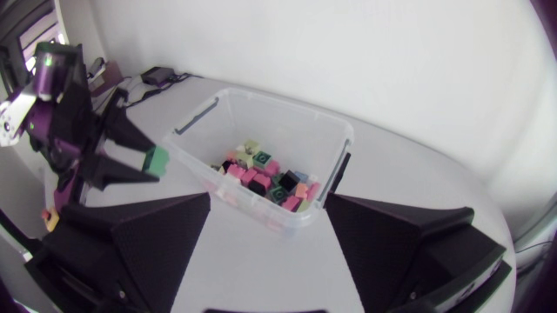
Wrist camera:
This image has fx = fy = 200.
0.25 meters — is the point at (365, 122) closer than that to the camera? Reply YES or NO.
NO
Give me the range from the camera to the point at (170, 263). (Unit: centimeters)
Depth: 6.5 centimeters.
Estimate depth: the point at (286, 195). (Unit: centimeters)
It's about 39.2 centimeters away.
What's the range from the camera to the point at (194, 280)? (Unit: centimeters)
Maybe 29.4 centimeters.
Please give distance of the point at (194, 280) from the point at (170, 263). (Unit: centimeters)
That's roughly 32.4 centimeters.
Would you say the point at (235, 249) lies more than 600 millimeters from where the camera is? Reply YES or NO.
NO
